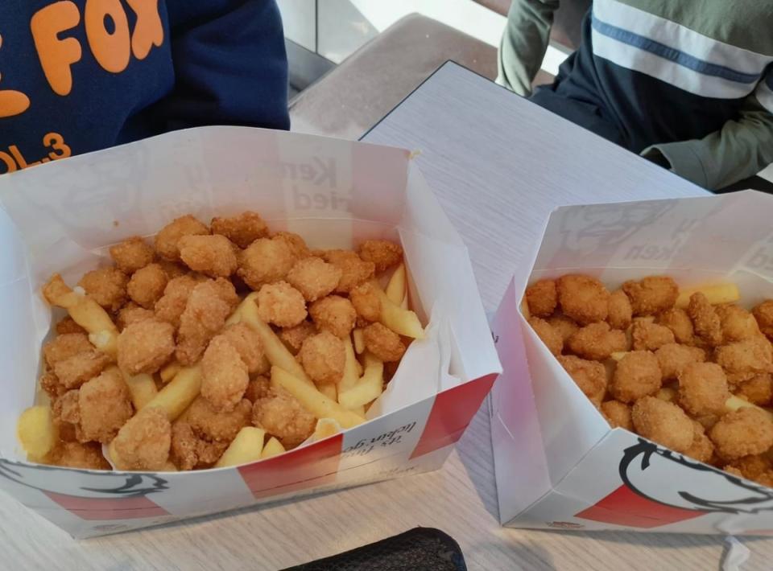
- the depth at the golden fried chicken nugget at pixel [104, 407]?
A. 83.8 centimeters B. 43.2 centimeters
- B
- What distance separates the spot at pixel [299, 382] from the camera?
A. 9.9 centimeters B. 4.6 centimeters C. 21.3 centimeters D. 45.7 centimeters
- D
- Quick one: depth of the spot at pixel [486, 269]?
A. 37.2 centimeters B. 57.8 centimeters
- B
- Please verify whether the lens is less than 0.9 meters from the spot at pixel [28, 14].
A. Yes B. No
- A
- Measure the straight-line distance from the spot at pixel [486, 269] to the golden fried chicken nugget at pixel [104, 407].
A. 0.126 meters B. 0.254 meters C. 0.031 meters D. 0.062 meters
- B
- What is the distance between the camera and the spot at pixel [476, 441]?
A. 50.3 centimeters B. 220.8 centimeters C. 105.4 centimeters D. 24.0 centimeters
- A
